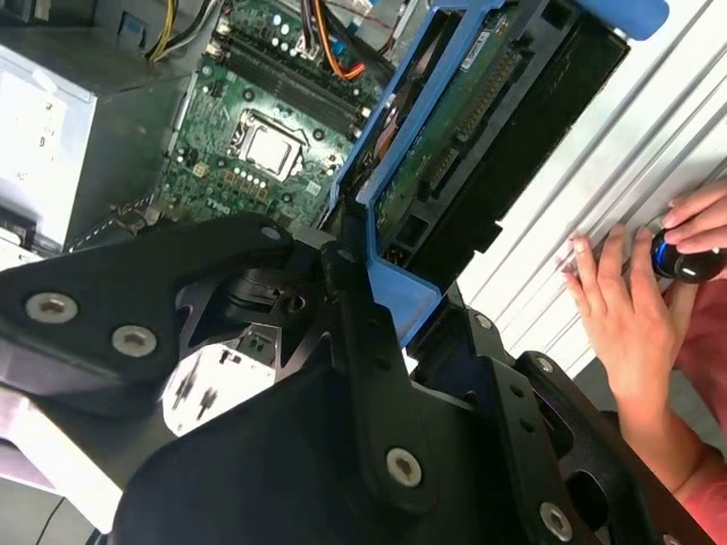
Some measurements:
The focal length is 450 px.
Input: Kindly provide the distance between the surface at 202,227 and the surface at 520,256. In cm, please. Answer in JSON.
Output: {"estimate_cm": 45.3}
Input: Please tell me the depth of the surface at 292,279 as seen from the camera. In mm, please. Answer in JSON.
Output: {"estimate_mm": 114}
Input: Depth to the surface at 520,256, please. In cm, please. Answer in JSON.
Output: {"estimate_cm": 50.1}
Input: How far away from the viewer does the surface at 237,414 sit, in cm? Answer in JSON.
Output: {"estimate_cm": 7.0}
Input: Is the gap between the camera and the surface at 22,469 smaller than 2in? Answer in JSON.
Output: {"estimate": false}
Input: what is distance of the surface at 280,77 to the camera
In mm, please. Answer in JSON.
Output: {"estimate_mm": 412}
